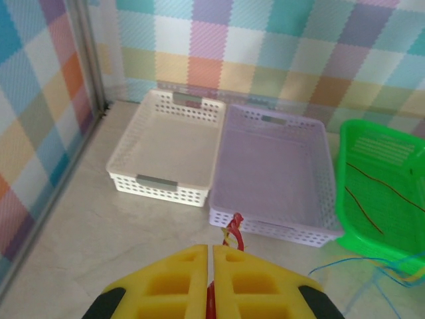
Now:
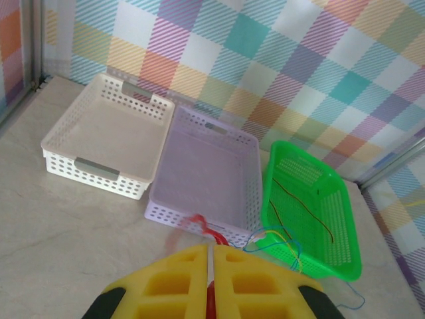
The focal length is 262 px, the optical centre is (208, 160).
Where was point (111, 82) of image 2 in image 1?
[162, 96]
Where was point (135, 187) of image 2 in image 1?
[196, 195]
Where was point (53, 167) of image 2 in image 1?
[121, 186]
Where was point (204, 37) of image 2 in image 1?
[243, 28]
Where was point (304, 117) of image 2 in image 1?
[378, 87]
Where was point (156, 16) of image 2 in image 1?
[191, 20]
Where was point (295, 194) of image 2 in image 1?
[380, 178]
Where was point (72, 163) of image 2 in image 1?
[134, 181]
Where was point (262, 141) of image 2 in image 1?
[330, 124]
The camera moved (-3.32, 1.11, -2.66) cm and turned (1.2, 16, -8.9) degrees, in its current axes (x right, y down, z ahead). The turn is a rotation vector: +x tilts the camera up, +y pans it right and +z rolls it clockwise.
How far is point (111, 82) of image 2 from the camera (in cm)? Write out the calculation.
In image 1: (162, 96)
Lens distortion: small
With the camera's turn undone = (162, 96) rotated by (-1.2, -16, 8.9) degrees = (93, 84)
Shift in x = 93 - 111 = -18 px
Pixels from centre = 93 - 208 = -115 px
Depth = (focal length * move right - pixels from centre * move ahead) / shift = (262 * (-3.32) - (-115) * (-2.66)) / (-18) = (-869.84 - 305.9) / (-18) = -1175.74 / (-18) = 65.3 cm
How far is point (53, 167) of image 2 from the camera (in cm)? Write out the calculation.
In image 1: (121, 186)
Lens distortion: small
With the camera's turn undone = (121, 186) rotated by (-1.2, -16, 8.9) degrees = (25, 174)
Shift in x = 25 - 53 = -28 px
Pixels from centre = 25 - 208 = -183 px
Depth = (focal length * move right - pixels from centre * move ahead) / shift = (262 * (-3.32) - (-183) * (-2.66)) / (-28) = (-869.84 - 486.78) / (-28) = -1356.62 / (-28) = 48.5 cm
